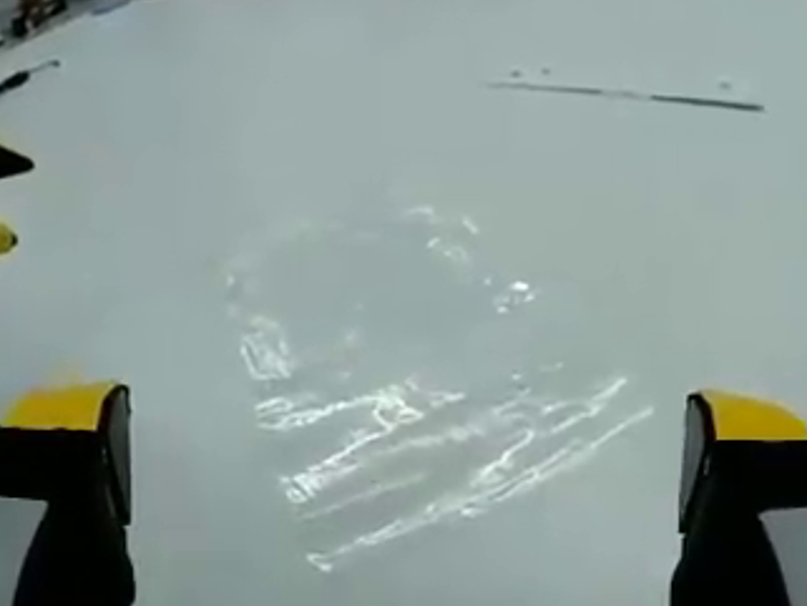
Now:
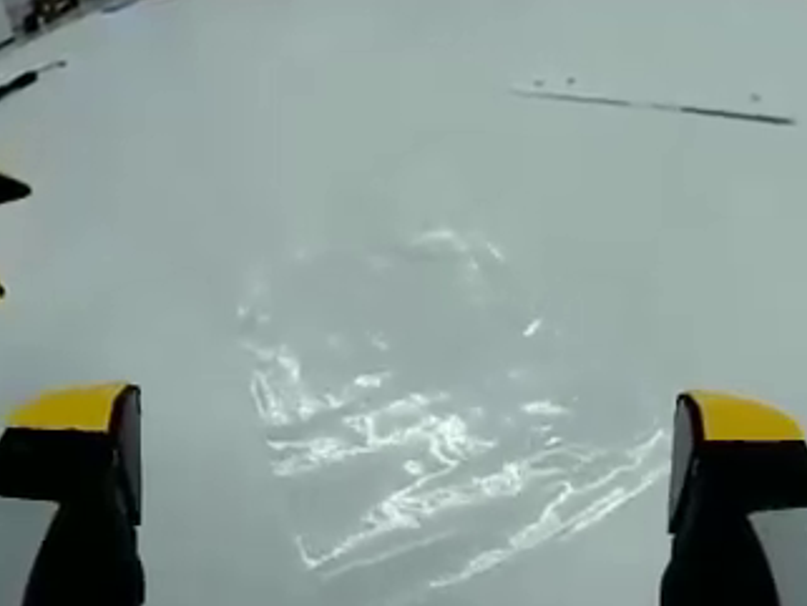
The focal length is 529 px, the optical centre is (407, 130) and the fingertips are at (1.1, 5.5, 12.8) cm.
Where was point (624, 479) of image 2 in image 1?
[584, 426]
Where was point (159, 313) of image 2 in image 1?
[151, 288]
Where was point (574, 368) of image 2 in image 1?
[551, 338]
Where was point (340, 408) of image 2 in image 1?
[324, 366]
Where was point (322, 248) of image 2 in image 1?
[308, 226]
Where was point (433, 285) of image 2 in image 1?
[414, 258]
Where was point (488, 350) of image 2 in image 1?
[467, 318]
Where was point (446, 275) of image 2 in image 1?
[426, 249]
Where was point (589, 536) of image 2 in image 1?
[554, 481]
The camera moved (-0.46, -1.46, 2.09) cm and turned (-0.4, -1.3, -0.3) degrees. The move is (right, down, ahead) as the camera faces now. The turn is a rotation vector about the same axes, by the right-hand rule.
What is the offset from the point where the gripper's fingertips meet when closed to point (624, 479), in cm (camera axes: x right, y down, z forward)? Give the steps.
Same point in image 1: (584, 426)
Lens distortion: too large to triangulate
Depth ≈ 17.8 cm
Right of the camera ≈ 9.4 cm
Down from the camera ≈ 15.1 cm
From the fingertips = (right, down, depth) − fingertips = (9.4, 15.1, 17.8) − (1.1, 5.5, 12.8) = (8.3, 9.6, 5.0) cm
Would closing now pinch that exact spot? no
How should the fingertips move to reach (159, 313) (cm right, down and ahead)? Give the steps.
Same point in image 1: (151, 288)
Lens distortion: too large to triangulate
Depth ≈ 30.5 cm
Right of the camera ≈ -16.2 cm
Down from the camera ≈ 12.0 cm
From the fingertips = (right, down, depth) − fingertips = (-16.2, 12.0, 30.5) − (1.1, 5.5, 12.8) = (-17.3, 6.5, 17.7) cm
Would closing now pinch that exact spot? no
